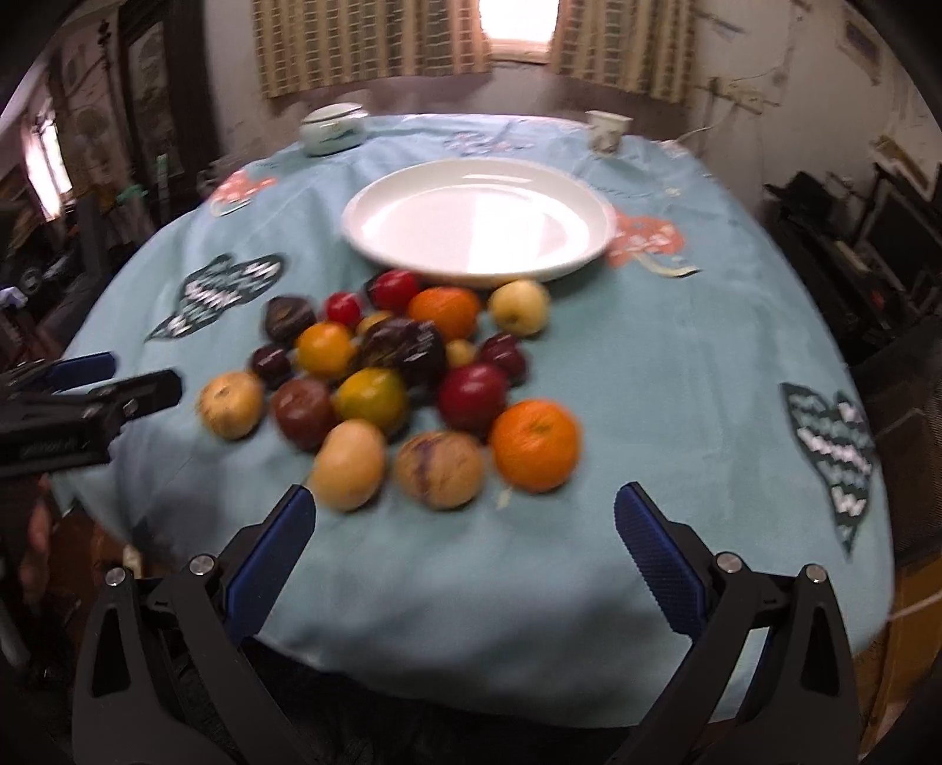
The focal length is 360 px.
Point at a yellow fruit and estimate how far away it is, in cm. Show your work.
Position in the image: (374, 396)
Edges: (341, 385), (408, 409)
Span in pixels = √((408 − 341)² + (409 − 385)²) = 71 px
Actual span ≈ 3.9 cm
Distance = focal length × actual span ÷ span in pixels = 360 × 3.9 ÷ 71 = 19.8 cm
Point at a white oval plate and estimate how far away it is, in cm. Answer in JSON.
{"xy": [488, 221], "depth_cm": 33.9}
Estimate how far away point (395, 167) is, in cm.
46.4
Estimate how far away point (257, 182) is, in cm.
47.7
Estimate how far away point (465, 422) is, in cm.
18.5
